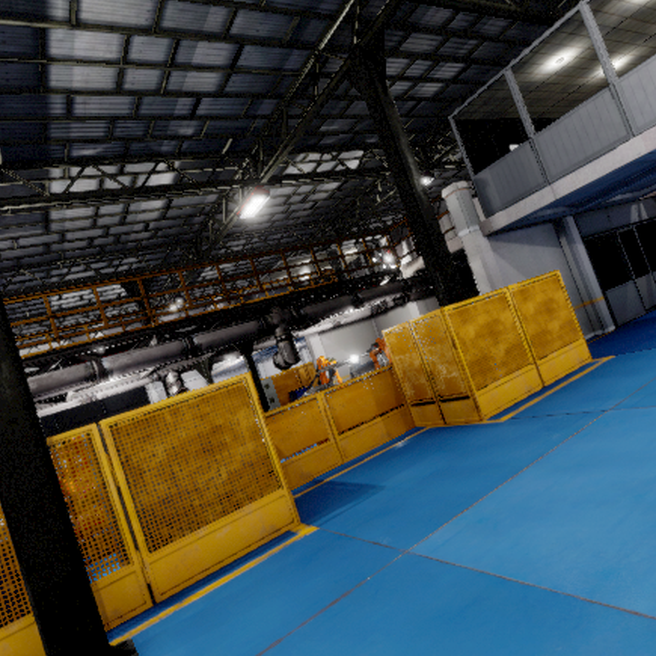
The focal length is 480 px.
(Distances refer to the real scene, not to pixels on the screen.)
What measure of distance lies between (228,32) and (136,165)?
5600 mm

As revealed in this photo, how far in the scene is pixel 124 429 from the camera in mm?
6116

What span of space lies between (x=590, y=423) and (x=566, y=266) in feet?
31.4

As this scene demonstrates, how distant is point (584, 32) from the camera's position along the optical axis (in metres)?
10.6

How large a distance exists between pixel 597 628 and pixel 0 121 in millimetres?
13099

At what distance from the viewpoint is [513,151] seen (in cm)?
1155

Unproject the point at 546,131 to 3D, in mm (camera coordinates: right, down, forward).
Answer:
(5033, -4494, 10742)

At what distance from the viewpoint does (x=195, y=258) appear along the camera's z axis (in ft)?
71.8

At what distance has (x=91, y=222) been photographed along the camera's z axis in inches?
669

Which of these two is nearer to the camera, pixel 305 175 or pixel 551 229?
pixel 551 229

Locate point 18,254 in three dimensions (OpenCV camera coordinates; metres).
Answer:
(-10.85, -2.61, 17.65)

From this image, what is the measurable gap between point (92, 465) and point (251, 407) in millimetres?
2044

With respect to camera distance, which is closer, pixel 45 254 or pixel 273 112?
pixel 273 112

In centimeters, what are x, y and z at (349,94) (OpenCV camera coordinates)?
(65, -686, 1407)

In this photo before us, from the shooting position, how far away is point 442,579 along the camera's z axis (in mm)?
3973

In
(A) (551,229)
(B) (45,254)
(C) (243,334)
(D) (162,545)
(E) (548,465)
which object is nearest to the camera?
(E) (548,465)

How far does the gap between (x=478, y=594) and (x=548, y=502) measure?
4.91 feet

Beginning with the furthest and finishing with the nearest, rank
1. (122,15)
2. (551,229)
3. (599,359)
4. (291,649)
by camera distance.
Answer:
(551,229) → (599,359) → (122,15) → (291,649)

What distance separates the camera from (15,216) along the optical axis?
15.0 meters

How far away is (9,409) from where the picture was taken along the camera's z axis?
453cm

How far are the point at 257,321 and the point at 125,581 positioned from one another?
7548 mm

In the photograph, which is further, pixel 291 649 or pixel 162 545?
pixel 162 545

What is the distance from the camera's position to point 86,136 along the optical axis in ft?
39.9
